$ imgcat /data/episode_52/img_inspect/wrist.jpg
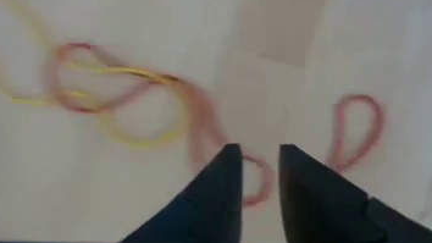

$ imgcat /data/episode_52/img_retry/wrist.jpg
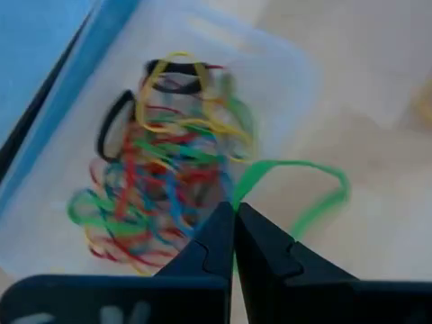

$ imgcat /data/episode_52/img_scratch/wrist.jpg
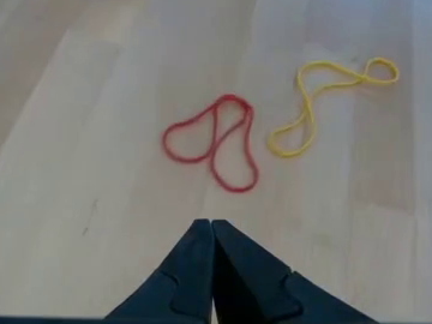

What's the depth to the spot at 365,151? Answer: Maybe 29.8 cm.
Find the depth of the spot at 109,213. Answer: Approximately 23.8 cm.
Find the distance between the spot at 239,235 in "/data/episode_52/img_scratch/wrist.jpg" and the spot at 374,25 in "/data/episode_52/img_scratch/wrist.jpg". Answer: About 33.1 cm.
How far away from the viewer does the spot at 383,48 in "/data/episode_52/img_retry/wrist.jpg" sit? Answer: About 24.1 cm.
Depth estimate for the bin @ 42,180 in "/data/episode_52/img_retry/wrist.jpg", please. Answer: The camera is 24.7 cm from the bin @ 42,180 in "/data/episode_52/img_retry/wrist.jpg".
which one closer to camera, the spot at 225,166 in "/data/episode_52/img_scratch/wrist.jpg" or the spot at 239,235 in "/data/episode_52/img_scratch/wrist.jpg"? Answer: The spot at 239,235 in "/data/episode_52/img_scratch/wrist.jpg" is nearer the lens.
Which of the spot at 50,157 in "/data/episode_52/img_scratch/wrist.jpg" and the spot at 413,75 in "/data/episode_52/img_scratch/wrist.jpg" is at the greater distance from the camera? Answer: The more distant is the spot at 413,75 in "/data/episode_52/img_scratch/wrist.jpg".
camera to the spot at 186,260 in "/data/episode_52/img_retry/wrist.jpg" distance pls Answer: Approximately 6.3 cm.
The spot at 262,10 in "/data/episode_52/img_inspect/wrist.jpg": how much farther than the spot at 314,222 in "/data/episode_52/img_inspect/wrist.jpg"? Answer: Around 14.2 cm deeper.
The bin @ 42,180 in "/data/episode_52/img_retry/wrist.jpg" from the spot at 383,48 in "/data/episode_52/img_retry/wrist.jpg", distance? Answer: Close to 30.7 cm.
